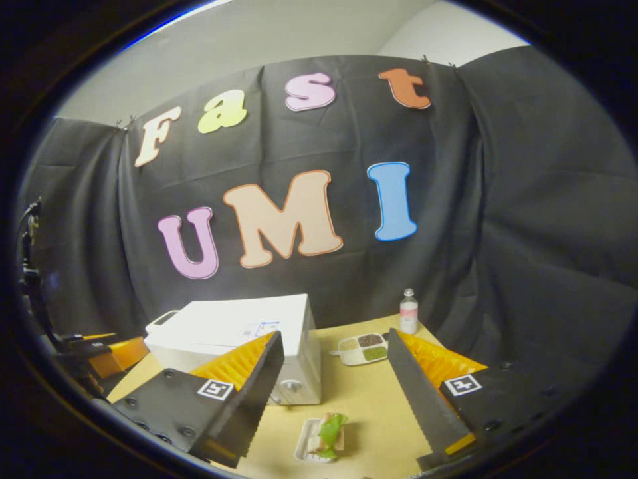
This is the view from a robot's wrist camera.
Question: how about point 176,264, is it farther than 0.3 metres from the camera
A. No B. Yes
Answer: B

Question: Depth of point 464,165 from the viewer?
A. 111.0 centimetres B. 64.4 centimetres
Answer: B

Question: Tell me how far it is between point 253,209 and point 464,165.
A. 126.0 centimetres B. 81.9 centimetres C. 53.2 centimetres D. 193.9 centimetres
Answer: B

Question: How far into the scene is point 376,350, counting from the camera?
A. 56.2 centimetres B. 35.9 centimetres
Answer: A

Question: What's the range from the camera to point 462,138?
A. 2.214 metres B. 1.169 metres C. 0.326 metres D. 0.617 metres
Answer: D

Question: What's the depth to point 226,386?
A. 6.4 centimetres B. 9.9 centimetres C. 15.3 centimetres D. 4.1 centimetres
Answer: A

